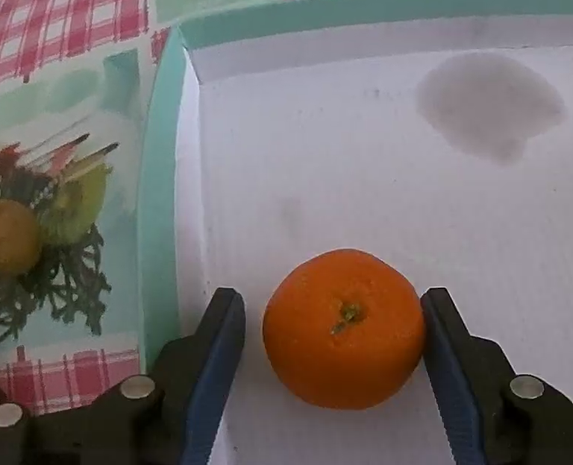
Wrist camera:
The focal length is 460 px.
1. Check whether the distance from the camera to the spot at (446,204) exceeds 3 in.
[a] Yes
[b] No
a
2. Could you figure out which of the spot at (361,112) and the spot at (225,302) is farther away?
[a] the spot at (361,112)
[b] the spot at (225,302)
a
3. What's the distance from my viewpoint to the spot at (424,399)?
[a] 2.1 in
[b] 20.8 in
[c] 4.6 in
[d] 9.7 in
c
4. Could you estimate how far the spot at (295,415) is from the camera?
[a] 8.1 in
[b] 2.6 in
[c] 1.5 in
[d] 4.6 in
d
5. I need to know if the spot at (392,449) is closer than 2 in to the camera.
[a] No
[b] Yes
a
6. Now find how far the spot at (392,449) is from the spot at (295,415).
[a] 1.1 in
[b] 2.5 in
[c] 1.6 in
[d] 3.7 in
a
